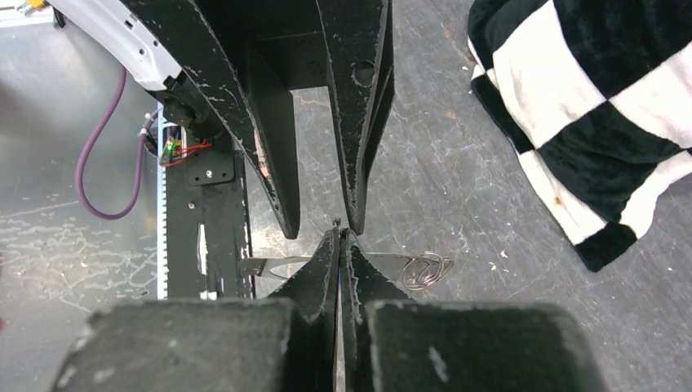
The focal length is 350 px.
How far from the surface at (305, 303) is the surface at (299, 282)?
~1.3 centimetres
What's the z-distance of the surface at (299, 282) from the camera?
~8.8 centimetres
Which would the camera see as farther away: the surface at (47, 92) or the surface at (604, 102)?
the surface at (47, 92)
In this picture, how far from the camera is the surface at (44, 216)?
~50.7 centimetres
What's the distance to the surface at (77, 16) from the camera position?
~34.2 centimetres
